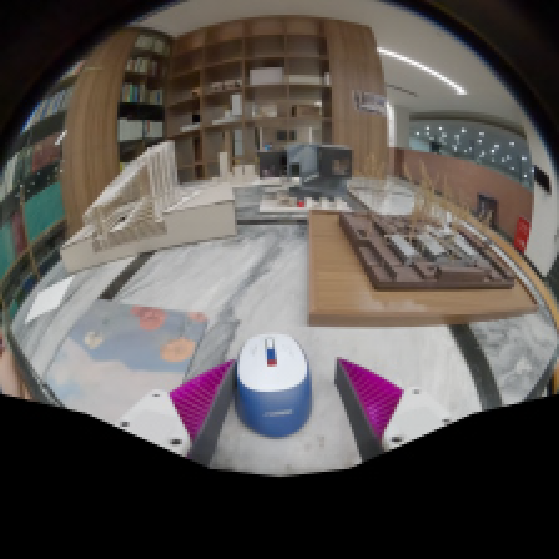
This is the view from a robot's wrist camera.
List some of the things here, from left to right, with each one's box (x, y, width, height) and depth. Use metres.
white architectural model: [60, 142, 177, 130]; 0.414 m
book: [117, 120, 28, 22]; 1.492 m
book: [145, 120, 17, 17]; 1.919 m
blue and white computer mouse: [235, 334, 77, 103]; 0.129 m
white architectural model: [260, 187, 92, 28]; 0.677 m
wooden board: [309, 212, 228, 115]; 0.303 m
brown architectural model: [339, 212, 175, 77]; 0.351 m

